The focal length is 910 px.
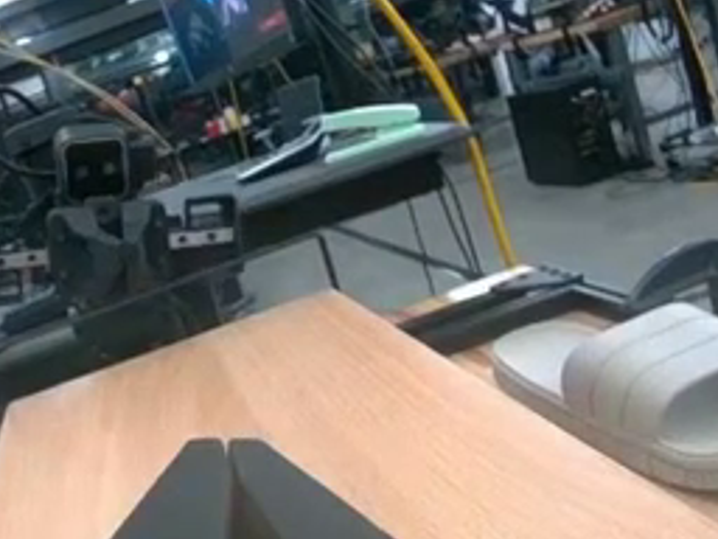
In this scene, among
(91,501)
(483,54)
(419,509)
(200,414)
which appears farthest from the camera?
(483,54)

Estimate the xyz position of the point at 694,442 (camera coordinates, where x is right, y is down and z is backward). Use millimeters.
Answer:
(164, 88, -503)

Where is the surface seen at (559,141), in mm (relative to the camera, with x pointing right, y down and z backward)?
(992, -654, -5094)

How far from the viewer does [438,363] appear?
360 millimetres

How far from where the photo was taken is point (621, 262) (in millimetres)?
3721

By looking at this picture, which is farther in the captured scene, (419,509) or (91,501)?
(91,501)

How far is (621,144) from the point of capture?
4.996m

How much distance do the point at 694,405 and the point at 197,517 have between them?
475mm

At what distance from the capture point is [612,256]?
12.558 feet

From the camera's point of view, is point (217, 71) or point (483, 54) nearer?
point (217, 71)

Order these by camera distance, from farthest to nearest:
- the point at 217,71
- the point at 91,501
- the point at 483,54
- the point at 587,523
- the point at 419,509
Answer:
the point at 483,54, the point at 217,71, the point at 91,501, the point at 419,509, the point at 587,523

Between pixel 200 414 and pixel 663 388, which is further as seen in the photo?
pixel 663 388

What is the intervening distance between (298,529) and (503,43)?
5.316m

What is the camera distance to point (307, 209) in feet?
3.460

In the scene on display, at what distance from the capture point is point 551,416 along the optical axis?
24.05 inches

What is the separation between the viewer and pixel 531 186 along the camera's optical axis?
17.659 feet

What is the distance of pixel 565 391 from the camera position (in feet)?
1.891

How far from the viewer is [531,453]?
26.8cm

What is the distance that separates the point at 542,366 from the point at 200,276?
23.1 cm

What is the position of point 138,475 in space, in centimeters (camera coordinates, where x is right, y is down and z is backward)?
(-8.1, 7.7, -32.7)

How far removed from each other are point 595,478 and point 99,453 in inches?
7.98

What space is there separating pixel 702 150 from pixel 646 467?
4313 mm

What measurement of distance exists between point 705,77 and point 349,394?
182.53 inches
